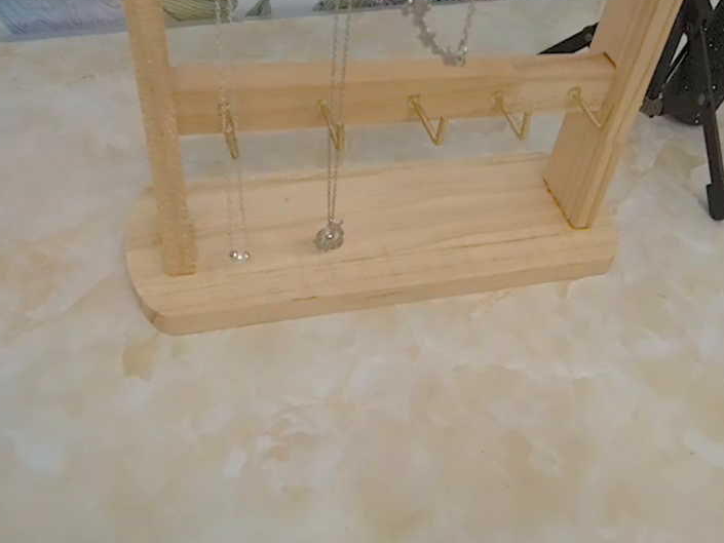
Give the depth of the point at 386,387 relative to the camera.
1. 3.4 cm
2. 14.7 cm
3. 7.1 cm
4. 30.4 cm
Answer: 4
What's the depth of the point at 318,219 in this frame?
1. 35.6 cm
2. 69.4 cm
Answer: 1
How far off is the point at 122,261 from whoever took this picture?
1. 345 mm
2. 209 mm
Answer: 1
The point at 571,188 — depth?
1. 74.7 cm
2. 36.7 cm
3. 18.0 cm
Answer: 2
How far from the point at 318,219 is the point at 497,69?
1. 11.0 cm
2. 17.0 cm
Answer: 1
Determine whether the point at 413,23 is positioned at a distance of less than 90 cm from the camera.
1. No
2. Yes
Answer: 2
